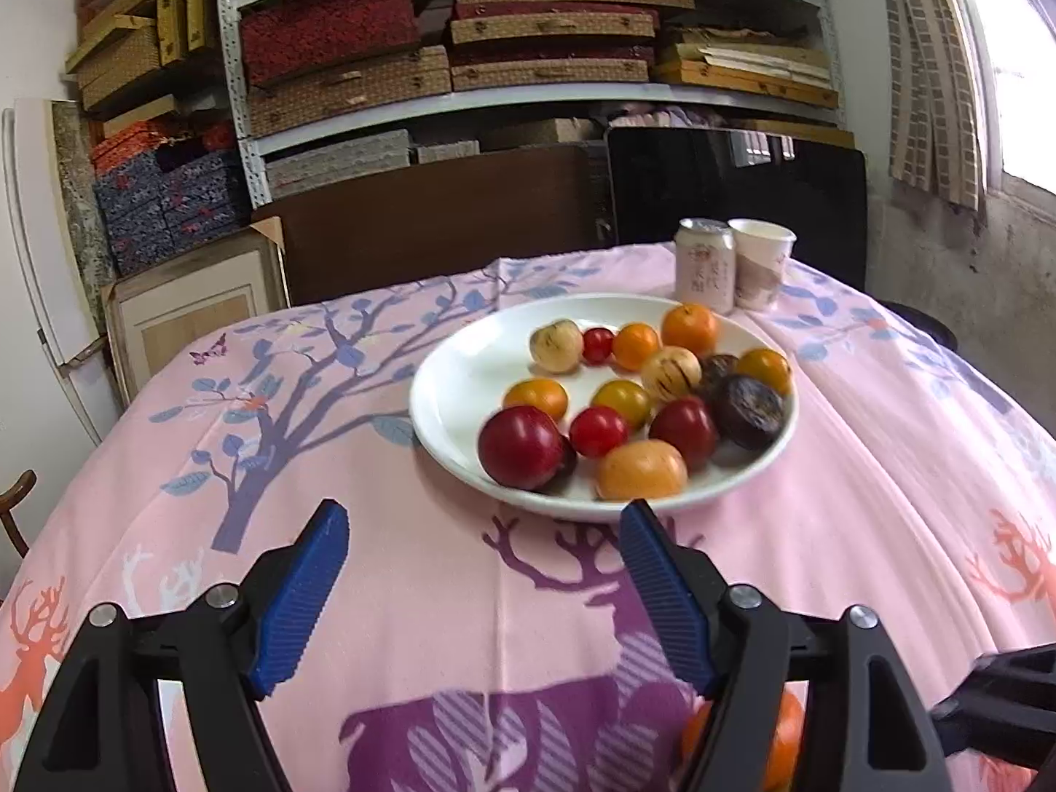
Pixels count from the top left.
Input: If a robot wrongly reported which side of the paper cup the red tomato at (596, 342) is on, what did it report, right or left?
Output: right
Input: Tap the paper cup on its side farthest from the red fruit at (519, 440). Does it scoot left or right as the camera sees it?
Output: left
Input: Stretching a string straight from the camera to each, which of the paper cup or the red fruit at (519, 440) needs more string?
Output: the paper cup
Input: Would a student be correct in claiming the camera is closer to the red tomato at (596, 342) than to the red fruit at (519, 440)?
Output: no
